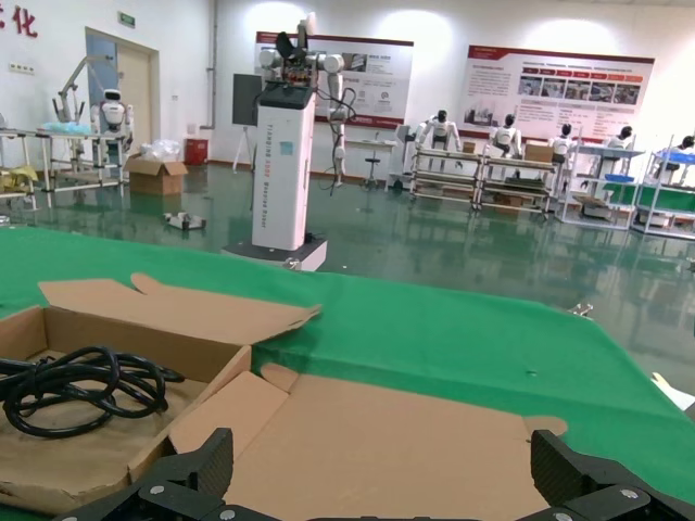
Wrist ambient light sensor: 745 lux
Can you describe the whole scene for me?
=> An open cardboard box sits on a covered table in the foreground, with dark gripper parts visible along the bottom edge. Behind it is a large room with a shiny floor, where a tall white robot stands near the middle and several humanoid robots are lined up by workstations and racks. Large posters hang on the white walls at the back.
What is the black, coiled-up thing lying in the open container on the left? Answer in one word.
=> Cable
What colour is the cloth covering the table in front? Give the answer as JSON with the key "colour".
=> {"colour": "green"}
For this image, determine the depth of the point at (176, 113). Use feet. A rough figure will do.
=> That's 22 ft.
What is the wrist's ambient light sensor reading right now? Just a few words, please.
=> It reads 745 lux.
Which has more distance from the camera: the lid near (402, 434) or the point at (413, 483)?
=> That's the lid near (402, 434).
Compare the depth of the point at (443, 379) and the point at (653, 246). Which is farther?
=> That's the point at (653, 246).
